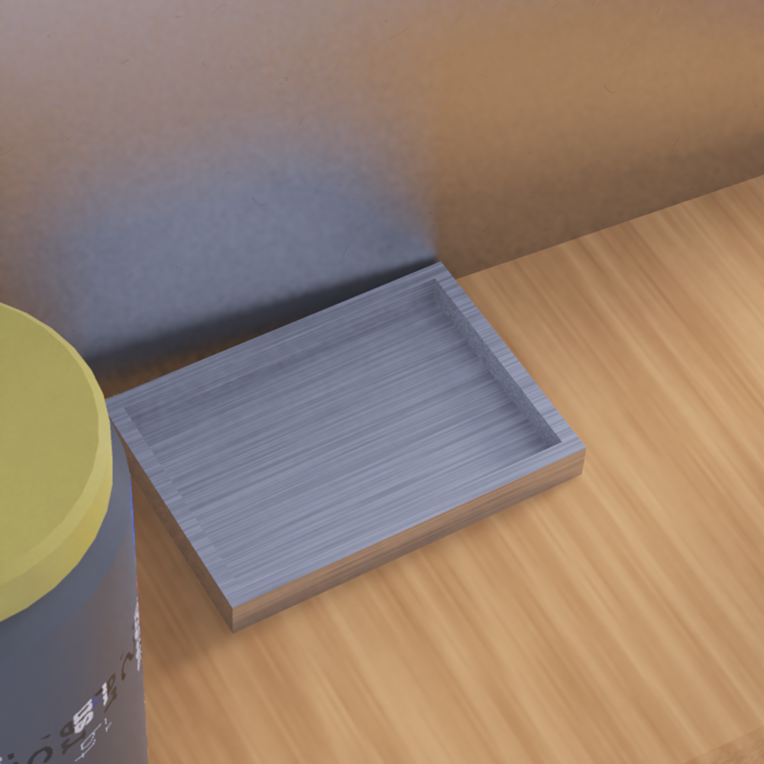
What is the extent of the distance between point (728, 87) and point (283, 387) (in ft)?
0.47

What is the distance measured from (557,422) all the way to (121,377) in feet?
0.37

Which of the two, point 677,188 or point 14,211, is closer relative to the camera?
point 14,211

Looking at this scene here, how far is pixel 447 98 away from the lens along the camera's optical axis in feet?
2.00

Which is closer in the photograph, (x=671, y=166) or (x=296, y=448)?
(x=296, y=448)

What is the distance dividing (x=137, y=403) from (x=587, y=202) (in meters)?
0.14

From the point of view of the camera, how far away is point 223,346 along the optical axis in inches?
25.34

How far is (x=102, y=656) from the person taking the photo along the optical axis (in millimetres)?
487

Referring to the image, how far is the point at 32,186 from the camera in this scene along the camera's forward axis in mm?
567

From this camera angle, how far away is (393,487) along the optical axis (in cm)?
61.9

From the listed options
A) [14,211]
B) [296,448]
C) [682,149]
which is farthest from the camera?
[682,149]

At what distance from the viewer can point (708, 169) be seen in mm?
684

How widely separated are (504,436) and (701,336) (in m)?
0.07

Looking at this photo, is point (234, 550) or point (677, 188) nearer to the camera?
point (234, 550)

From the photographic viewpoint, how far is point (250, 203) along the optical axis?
0.61 meters

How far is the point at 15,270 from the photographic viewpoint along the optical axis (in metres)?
0.59

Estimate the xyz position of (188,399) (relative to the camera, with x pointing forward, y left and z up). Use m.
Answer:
(0.634, 0.050, -0.004)

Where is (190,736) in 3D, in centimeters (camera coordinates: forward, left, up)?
(57.5, 4.5, -8.3)

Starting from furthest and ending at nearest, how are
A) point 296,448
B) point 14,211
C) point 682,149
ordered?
point 682,149 > point 296,448 > point 14,211

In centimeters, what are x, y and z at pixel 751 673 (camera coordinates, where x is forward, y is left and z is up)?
(59.3, -8.9, -7.0)

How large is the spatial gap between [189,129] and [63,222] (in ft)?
0.12

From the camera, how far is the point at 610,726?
582mm

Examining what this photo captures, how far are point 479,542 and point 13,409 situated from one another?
0.18 m
